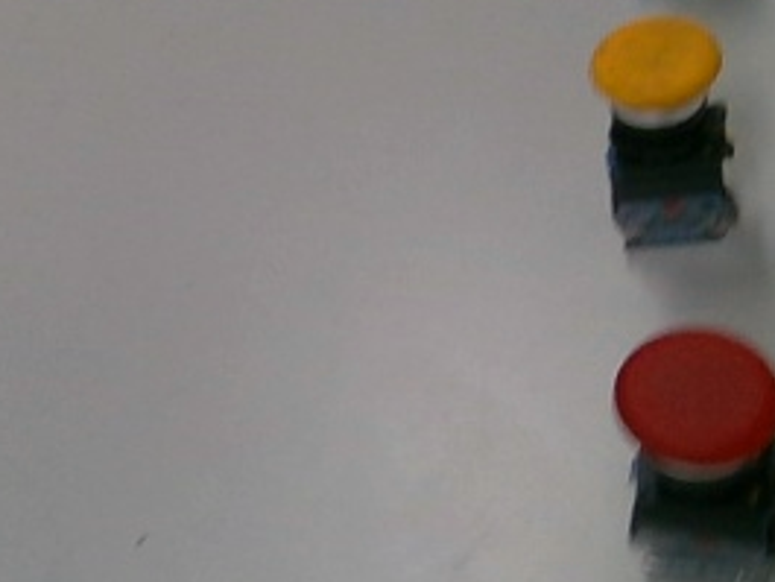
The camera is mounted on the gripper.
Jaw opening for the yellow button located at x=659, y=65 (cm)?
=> It measures about 3.8 centimeters.
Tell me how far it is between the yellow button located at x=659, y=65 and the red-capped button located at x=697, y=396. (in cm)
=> About 12.2 centimeters apart.
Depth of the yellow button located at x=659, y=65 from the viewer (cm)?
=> 36.3 centimeters, roughly.
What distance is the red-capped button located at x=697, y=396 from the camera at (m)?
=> Its depth is about 0.283 meters.
